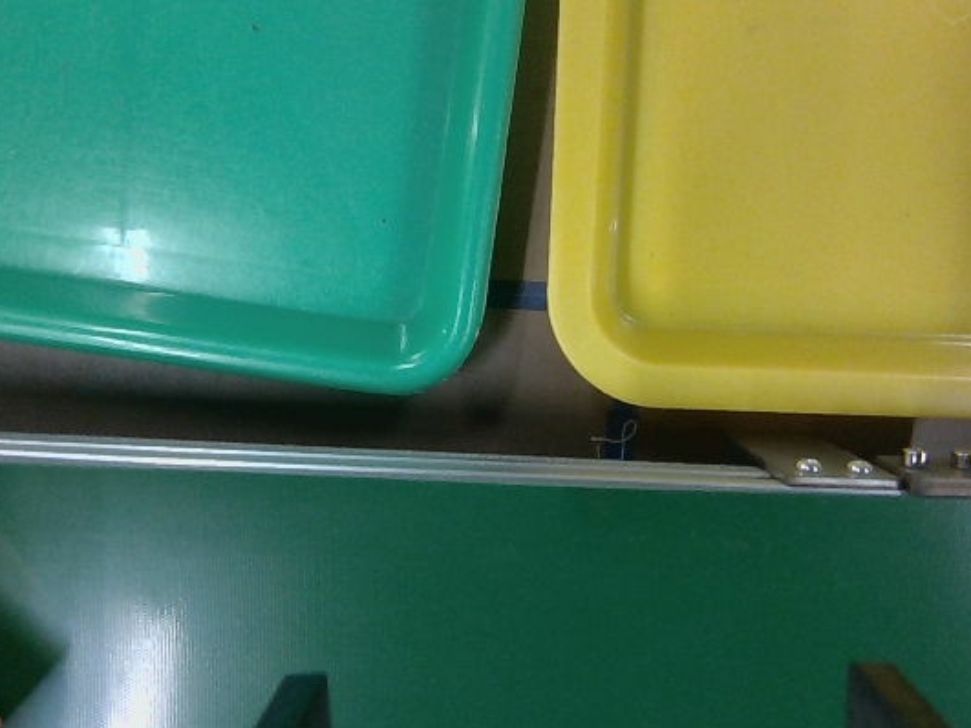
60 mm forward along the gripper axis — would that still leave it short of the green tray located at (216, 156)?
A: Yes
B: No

A

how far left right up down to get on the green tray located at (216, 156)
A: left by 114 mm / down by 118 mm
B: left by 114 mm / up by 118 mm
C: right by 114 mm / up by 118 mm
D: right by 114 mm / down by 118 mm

B

